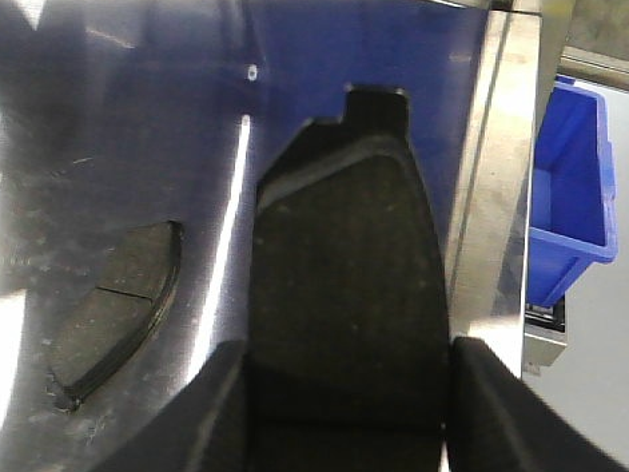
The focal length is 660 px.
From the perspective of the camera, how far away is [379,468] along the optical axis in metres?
0.117

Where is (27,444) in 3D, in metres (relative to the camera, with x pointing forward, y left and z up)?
(0.310, 0.129, -0.094)

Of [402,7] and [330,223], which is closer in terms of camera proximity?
[330,223]

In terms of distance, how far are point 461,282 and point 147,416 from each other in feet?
0.567

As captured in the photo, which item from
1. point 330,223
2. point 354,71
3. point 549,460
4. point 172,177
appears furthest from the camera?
point 354,71

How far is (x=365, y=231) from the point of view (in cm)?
10.8

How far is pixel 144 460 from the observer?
0.263ft

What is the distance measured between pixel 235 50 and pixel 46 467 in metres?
0.313

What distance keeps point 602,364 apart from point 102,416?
119.8 cm

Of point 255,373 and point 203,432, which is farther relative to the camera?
point 255,373

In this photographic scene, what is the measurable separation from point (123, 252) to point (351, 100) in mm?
286

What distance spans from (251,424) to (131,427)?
217mm

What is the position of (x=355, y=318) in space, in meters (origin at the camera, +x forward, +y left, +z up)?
(0.111, -0.007, -0.014)

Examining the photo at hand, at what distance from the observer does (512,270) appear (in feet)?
1.191

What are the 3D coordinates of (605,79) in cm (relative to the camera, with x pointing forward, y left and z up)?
(63.7, -28.7, 15.4)

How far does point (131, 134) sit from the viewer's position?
17.20 inches

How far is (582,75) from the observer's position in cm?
64.0

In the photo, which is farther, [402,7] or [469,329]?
[402,7]

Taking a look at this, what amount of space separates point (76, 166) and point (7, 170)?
41 mm

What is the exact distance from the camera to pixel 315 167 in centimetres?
10.8

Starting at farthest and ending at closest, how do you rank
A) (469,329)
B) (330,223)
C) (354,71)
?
1. (354,71)
2. (469,329)
3. (330,223)

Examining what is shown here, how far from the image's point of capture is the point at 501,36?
1.649ft

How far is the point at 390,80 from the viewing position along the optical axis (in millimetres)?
470
